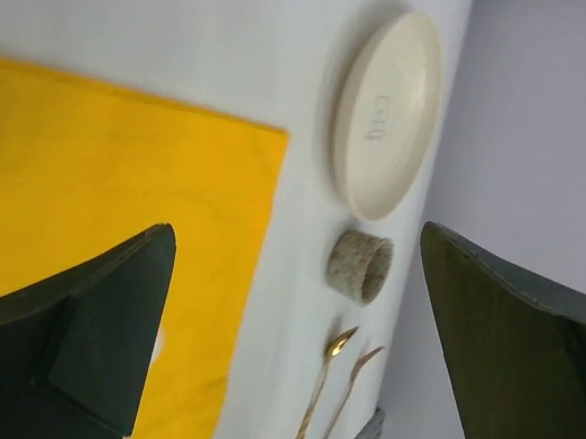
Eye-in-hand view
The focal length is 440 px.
L/R of the white plate at (390, 104) w.r.t. gripper:
right
left or right from the gripper to the gold spoon at (335, 348):
right
forward distance from the fingertips along the approach axis to the white plate at (390, 104):
0.244m
axial distance tip to the gold spoon at (335, 348):
0.084m
